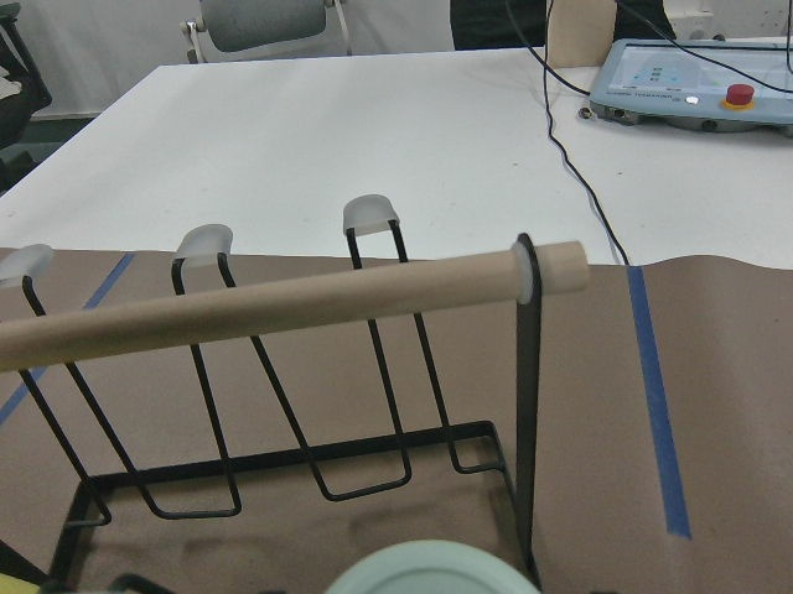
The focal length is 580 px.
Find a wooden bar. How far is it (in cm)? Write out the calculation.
Position in the image: (284, 309)
Edge pixels: (257, 285), (264, 334)
Size in the image = √((264 - 257)² + (334 - 285)²) = 49 px
Physical size ≈ 1.3 cm
Distance = focal length · physical size / size in the image = 580 · 1.3 / 49 = 15.4 cm
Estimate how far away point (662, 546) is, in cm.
26.5
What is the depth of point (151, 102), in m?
1.00
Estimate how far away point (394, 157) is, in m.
0.76
